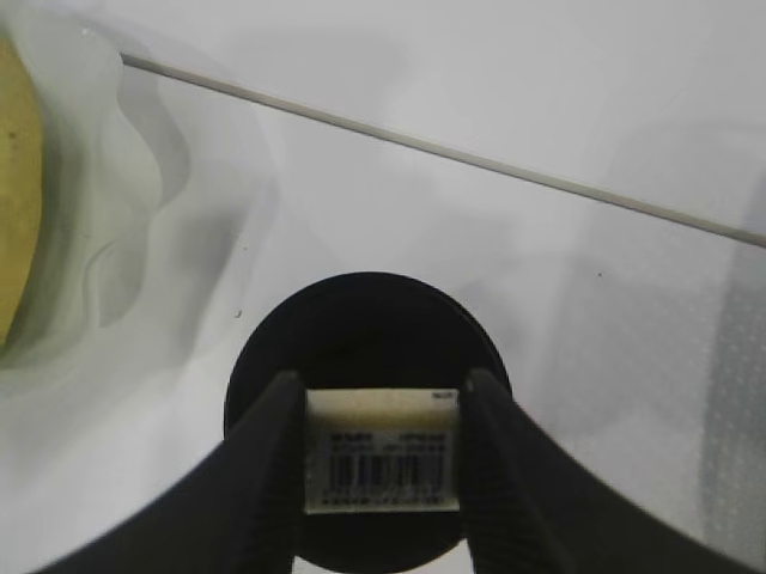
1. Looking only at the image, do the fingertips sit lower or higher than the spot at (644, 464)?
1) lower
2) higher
2
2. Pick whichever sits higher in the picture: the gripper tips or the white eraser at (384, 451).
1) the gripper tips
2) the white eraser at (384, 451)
1
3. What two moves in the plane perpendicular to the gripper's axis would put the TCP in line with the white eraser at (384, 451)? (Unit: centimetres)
right: 0.1 centimetres / down: 0.4 centimetres
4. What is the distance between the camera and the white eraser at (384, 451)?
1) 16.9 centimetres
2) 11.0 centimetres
2
